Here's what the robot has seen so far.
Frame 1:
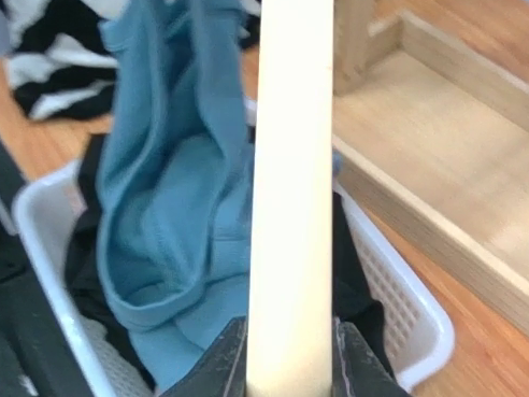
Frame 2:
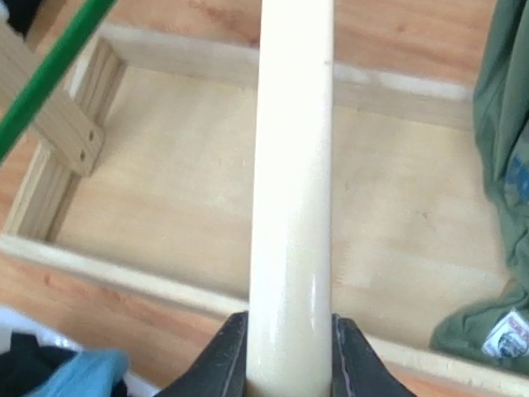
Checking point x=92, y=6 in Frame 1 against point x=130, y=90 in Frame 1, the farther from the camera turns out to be point x=92, y=6 in Frame 1.
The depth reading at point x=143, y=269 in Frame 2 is 629 mm.
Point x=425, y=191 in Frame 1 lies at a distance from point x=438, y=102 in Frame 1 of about 144 mm.
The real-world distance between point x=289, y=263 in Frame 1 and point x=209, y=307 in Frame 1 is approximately 414 mm.
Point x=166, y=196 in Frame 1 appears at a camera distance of 545 mm.
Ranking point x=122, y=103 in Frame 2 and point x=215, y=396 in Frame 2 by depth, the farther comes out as point x=122, y=103 in Frame 2.
